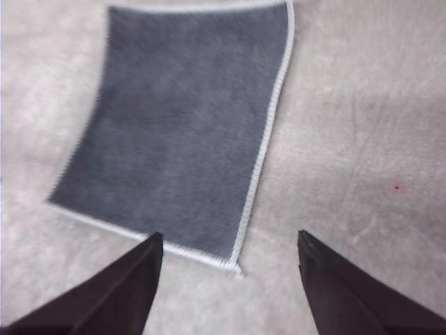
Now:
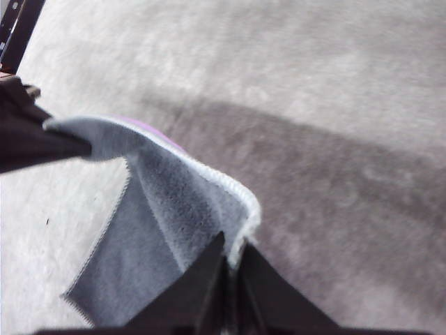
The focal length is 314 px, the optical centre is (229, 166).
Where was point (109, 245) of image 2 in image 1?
[85, 156]
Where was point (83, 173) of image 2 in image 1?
[39, 125]
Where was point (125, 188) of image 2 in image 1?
[93, 114]
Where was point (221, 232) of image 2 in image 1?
on the gripper
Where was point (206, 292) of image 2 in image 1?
on the gripper
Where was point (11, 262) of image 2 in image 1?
out of view
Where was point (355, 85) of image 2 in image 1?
out of view
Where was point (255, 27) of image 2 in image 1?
out of view
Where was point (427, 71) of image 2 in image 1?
out of view
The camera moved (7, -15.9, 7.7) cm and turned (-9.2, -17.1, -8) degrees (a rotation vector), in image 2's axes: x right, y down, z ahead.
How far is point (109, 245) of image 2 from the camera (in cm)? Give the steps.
Same point in image 1: (85, 156)
Lens distortion: small
With the camera's turn undone = (85, 156) rotated by (9.2, 17.1, 8) degrees = (191, 95)
Shift in y = 95 - 245 = -150 px
Pixels from centre = 95 - 166 = -71 px
Depth = (focal length * move down - pixels from centre * move ahead) / shift = (314 * (-15.9) - (-71) * 7.7) / (-150) = (-4992.6 - (-546.7)) / (-150) = -4445.9 / (-150) = 29.6 cm
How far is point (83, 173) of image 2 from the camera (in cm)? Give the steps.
Same point in image 1: (39, 125)
Lens distortion: small
With the camera's turn undone = (39, 125) rotated by (9.2, 17.1, 8) degrees = (156, 62)
Shift in y = 62 - 173 = -111 px
Pixels from centre = 62 - 166 = -104 px
Depth = (focal length * move down - pixels from centre * move ahead) / shift = (314 * (-15.9) - (-104) * 7.7) / (-111) = (-4992.6 - (-800.8)) / (-111) = -4191.8 / (-111) = 37.8 cm
